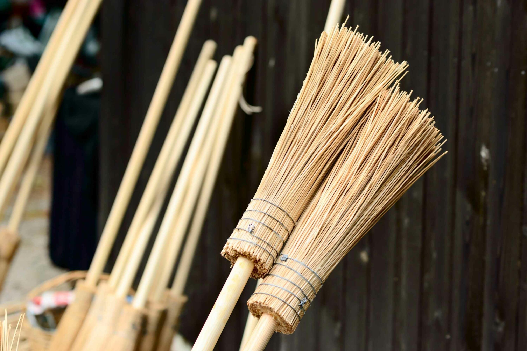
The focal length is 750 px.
In this image, the depth of the pale wooden stick at pixel column 163, row 160 is roughly 128.6 cm.
The distance from the camera to the bundled straw at pixel column 312, row 140 is 86.2 cm.
The true length of the bundled straw at pixel column 312, row 140, not its pixel size, is 30.0 cm.
